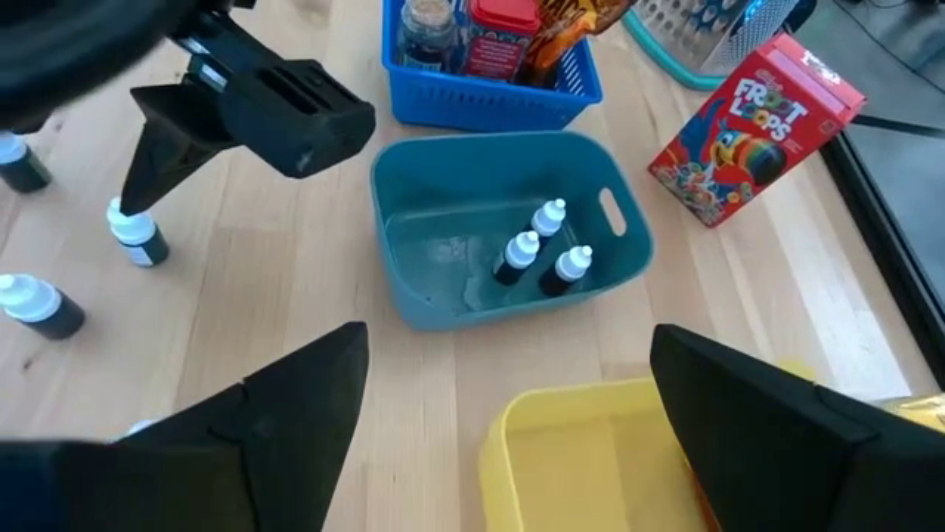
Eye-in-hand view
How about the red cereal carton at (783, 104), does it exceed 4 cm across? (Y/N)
Y.
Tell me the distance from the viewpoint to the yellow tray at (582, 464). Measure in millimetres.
268
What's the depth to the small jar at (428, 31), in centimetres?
32.4
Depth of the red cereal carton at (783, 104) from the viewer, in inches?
11.8
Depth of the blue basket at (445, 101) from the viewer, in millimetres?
324
